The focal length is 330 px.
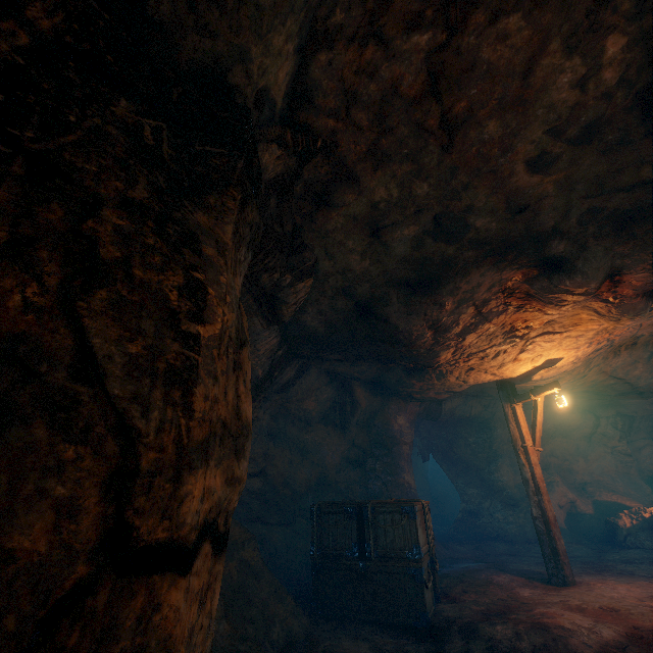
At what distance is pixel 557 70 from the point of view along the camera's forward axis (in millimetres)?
2994

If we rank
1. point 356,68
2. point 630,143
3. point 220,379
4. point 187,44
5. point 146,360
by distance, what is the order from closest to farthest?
point 146,360, point 220,379, point 187,44, point 356,68, point 630,143

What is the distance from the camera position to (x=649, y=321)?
785 centimetres

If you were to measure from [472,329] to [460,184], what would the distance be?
3359 millimetres

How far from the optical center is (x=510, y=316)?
655 centimetres

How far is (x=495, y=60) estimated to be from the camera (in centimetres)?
290

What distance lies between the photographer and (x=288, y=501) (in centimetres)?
891

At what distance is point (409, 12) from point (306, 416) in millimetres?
9299

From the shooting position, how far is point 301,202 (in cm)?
412

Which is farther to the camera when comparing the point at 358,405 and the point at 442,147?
the point at 358,405

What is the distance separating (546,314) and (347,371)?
5273mm

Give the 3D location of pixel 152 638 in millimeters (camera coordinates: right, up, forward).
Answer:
(-556, -996, 1043)

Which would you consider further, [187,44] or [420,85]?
[420,85]

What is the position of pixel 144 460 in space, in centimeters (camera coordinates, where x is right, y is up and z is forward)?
(-63, -46, 113)

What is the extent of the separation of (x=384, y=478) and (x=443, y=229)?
30.0ft

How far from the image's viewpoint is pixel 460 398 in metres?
12.8

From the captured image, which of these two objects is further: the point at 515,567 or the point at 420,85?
the point at 515,567

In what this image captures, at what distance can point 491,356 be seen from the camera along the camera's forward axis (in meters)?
7.30

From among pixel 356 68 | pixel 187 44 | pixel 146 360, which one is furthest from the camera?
pixel 356 68

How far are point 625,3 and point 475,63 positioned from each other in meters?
1.12

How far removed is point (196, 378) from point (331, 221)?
3.46m

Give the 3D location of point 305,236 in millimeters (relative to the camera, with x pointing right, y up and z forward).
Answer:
(-296, 1279, 4625)

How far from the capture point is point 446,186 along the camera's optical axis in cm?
403
